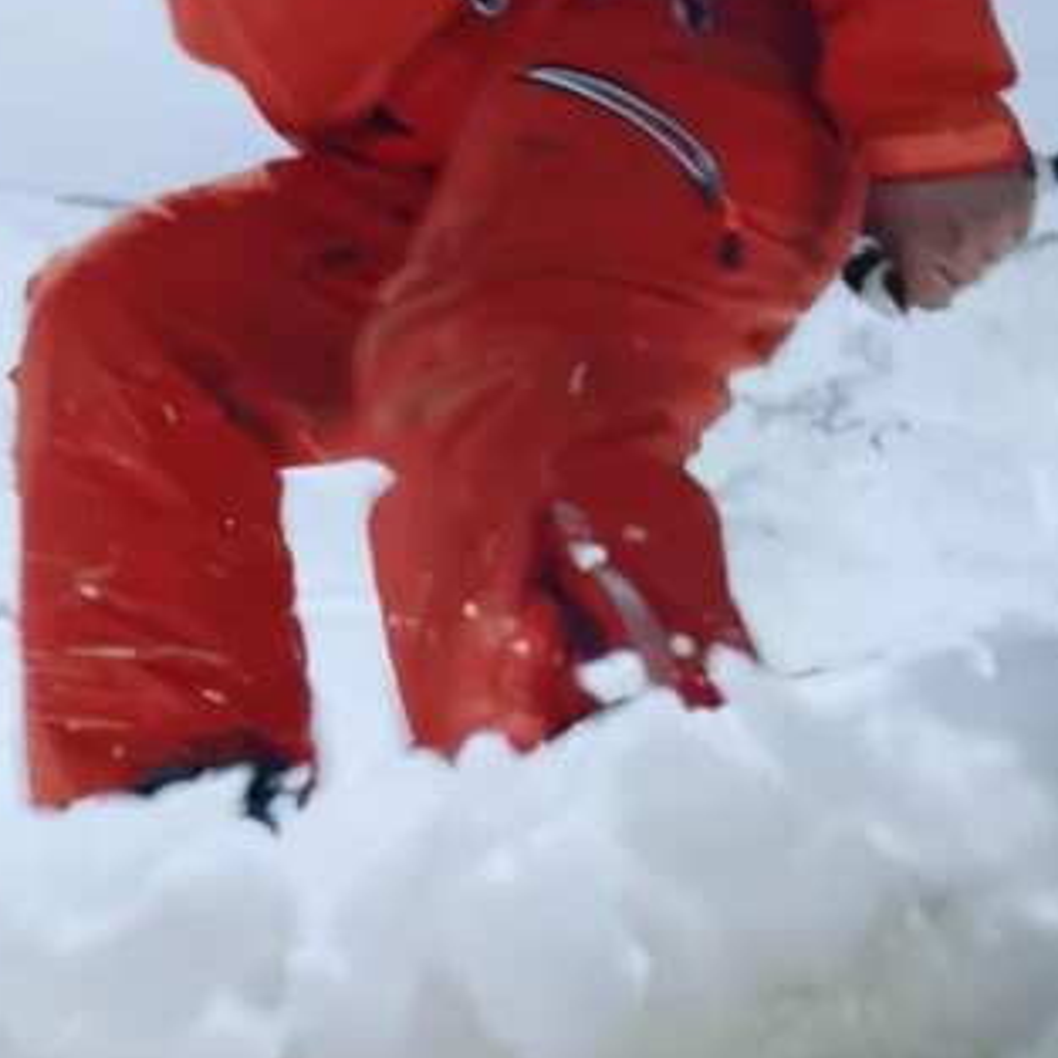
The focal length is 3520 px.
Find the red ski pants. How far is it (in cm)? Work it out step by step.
Location: (441, 376)
Edges: (28, 701), (812, 99)
Apparent size = √((812 - 28)² + (701 - 99)²) = 988 px
Physical size ≈ 96.5 cm
Distance from the camera = focal length × physical size / apparent size = 3520 × 96.5 / 988 = 343.8 cm
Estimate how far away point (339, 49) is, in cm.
358.0
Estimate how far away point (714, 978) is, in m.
2.626
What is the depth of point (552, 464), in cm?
320.4
